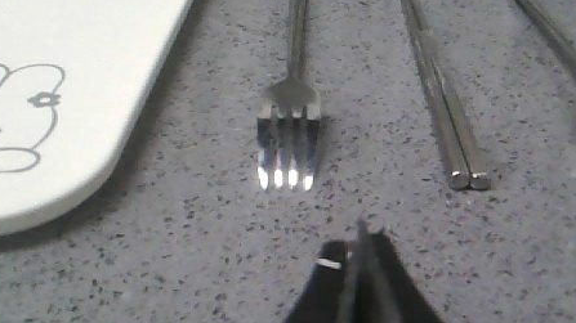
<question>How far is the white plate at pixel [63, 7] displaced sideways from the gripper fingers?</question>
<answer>Best guess: 14.5 centimeters to the left.</answer>
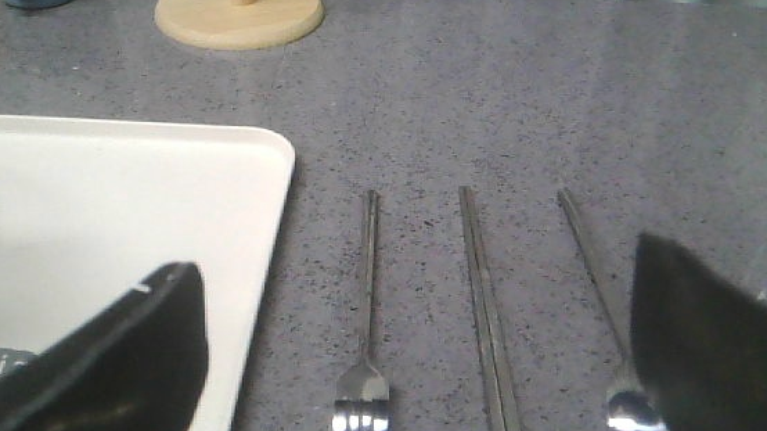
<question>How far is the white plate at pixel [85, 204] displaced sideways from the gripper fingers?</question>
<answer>Best guess: 19.8 centimeters to the left.</answer>
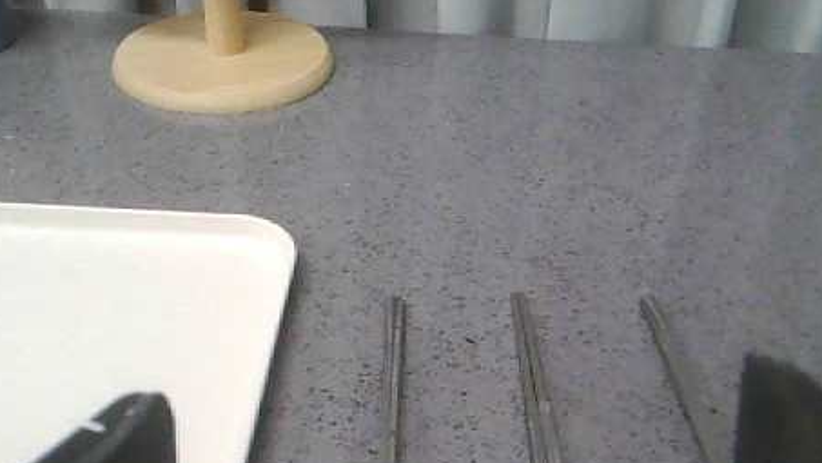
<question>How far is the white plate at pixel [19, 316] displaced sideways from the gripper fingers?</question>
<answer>Best guess: 19.9 centimeters to the left.</answer>
